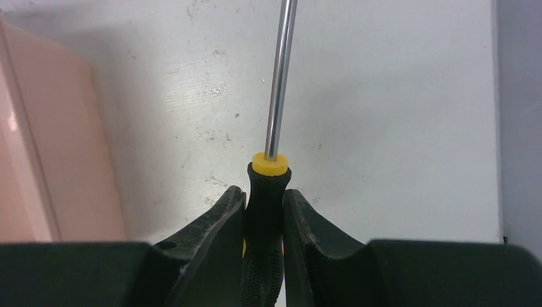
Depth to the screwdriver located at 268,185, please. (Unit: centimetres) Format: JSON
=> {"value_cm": 12.4}
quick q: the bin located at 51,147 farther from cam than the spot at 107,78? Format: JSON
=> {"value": false}
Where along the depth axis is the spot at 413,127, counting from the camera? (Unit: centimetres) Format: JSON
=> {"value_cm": 33.9}
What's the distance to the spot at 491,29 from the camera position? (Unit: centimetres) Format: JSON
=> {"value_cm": 32.1}
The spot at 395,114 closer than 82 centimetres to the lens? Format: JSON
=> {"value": true}
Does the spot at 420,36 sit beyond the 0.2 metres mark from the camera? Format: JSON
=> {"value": true}
